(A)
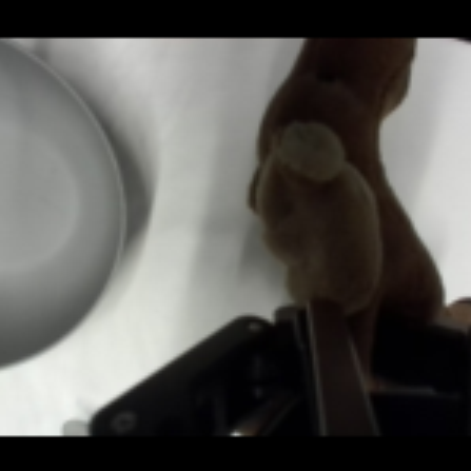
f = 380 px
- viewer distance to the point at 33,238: 250 millimetres
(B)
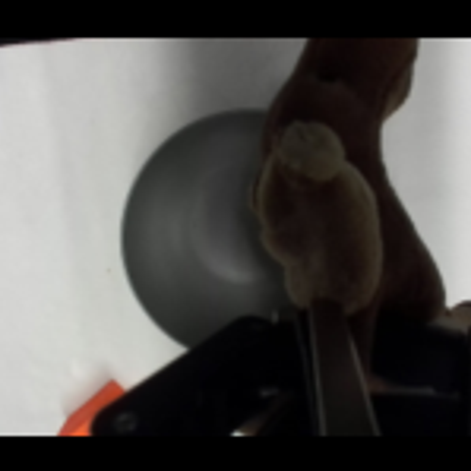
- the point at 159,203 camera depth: 289 millimetres
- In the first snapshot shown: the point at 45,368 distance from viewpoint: 265 millimetres
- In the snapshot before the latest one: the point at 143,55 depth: 240 millimetres
